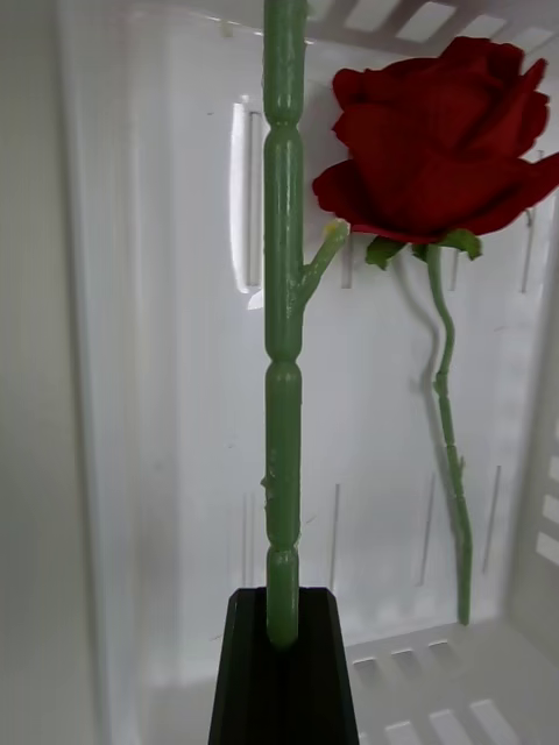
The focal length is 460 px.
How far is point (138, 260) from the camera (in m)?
0.20
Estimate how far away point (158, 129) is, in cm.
19.4
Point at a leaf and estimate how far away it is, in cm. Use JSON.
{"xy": [379, 252], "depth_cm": 21.1}
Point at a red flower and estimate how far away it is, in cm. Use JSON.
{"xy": [402, 161], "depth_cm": 17.0}
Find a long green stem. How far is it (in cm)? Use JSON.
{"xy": [447, 361], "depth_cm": 25.0}
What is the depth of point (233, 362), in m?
0.22
